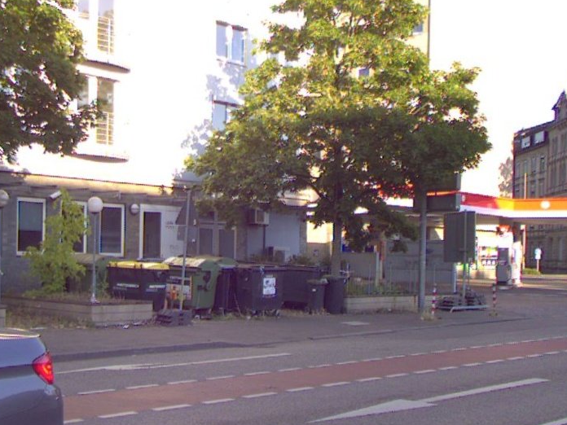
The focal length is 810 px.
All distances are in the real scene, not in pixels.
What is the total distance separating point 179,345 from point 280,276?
6.63 meters

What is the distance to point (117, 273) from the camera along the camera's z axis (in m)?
18.9

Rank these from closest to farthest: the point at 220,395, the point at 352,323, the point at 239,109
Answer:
1. the point at 220,395
2. the point at 352,323
3. the point at 239,109

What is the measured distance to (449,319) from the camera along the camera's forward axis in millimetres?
22072

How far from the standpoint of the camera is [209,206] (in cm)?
2395

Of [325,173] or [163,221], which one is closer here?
[325,173]

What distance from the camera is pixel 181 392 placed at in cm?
914

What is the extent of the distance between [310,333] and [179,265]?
4.17 meters

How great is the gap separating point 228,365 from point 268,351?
2483 mm

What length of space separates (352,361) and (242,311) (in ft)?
26.3

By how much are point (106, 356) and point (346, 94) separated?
39.7 ft

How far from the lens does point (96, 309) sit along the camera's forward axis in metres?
17.1

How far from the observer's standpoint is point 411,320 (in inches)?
853

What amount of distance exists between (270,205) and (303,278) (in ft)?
14.4

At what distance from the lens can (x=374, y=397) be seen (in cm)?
929

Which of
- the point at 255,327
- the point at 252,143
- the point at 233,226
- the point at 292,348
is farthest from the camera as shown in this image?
the point at 233,226

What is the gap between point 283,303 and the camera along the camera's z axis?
78.5ft

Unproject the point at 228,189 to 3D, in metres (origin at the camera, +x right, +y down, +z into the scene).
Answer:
(-1.75, -0.70, 25.27)

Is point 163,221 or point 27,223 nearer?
point 27,223

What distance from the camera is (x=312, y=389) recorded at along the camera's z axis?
9.72m

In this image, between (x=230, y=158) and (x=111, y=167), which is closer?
(x=230, y=158)

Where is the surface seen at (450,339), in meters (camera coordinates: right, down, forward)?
(3.32, 2.50, 16.92)

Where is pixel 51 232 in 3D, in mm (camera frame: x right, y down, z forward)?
(-5798, 466, 19684)
